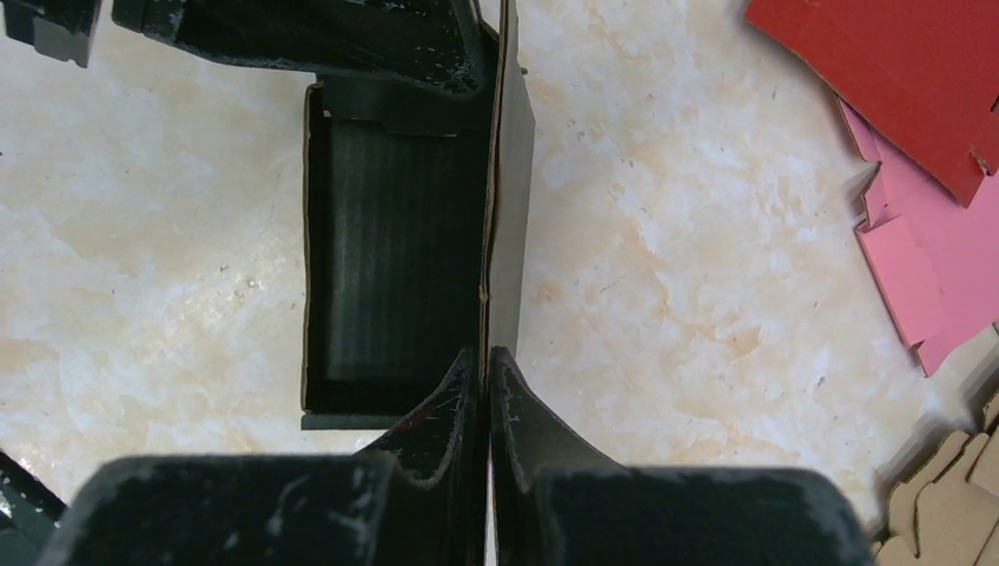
Question: Is the black matte cardboard box blank leftwards compared to the claw?
a) Yes
b) No
Answer: a)

Question: 100 mm forward along the gripper axis — would that still leave it short of the black matte cardboard box blank?
a) Yes
b) No
Answer: b)

